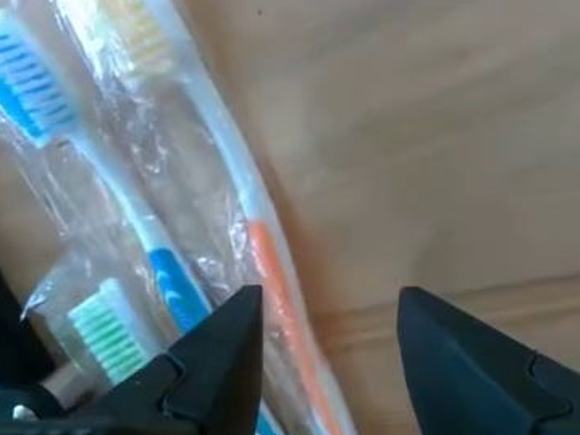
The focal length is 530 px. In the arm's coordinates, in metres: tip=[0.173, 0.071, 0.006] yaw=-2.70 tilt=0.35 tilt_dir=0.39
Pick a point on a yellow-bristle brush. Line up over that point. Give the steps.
Yellow-bristle brush: pixel (130, 18)
Spot straight below the gripper: (341, 293)
Offset right in the image ≈ -0.045 m
Offset up in the image ≈ 0.059 m
Image right, in the arm's axes = (cos(yaw), sin(yaw)) = (cos(-2.70), sin(-2.70)) = (-0.904, -0.427)
Image up, in the arm's axes = (-sin(yaw), cos(yaw)) = (0.427, -0.904)
Move = offset right * image right + offset up * image up = -0.045 * (-0.904, -0.427) + 0.059 * (0.427, -0.904) = (0.066, -0.034) m
New position = tip + move = (0.173, 0.071) + (0.066, -0.034) = (0.239, 0.037) m
Distance to move = sqrt(0.066^2 + (-0.034)^2) = 0.074 m
Lined up before moving (within 0.02 m)? 0.074 >= 0.02, so no
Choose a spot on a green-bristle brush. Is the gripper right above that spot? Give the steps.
Green-bristle brush: pixel (100, 325)
Spot straight below the gripper: (341, 293)
Offset right in the image ≈ -0.064 m
Offset up in the image ≈ -0.018 m
Image right, in the arm's axes = (cos(yaw), sin(yaw)) = (cos(-2.70), sin(-2.70)) = (-0.904, -0.427)
Image up, in the arm's axes = (-sin(yaw), cos(yaw)) = (0.427, -0.904)
Move = offset right * image right + offset up * image up = -0.064 * (-0.904, -0.427) + (-0.018) * (0.427, -0.904) = (0.050, 0.044) m
New position = tip + move = (0.173, 0.071) + (0.050, 0.044) = (0.223, 0.115) m
Distance to move = sqrt(0.050^2 + 0.044^2) = 0.067 m
Lined up (within 0.02 m)? 0.067 >= 0.02, so no
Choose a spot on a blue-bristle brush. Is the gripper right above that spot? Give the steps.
Blue-bristle brush: pixel (15, 67)
Spot straight below the gripper: (341, 293)
Offset right in the image ≈ -0.072 m
Offset up in the image ≈ 0.049 m
Image right, in the arm's axes = (cos(yaw), sin(yaw)) = (cos(-2.70), sin(-2.70)) = (-0.904, -0.427)
Image up, in the arm's axes = (-sin(yaw), cos(yaw)) = (0.427, -0.904)
Move = offset right * image right + offset up * image up = -0.072 * (-0.904, -0.427) + 0.049 * (0.427, -0.904) = (0.086, -0.014) m
New position = tip + move = (0.173, 0.071) + (0.086, -0.014) = (0.259, 0.057) m
Distance to move = sqrt(0.086^2 + (-0.014)^2) = 0.087 m
Lined up (within 0.02 m)? 0.087 >= 0.02, so no
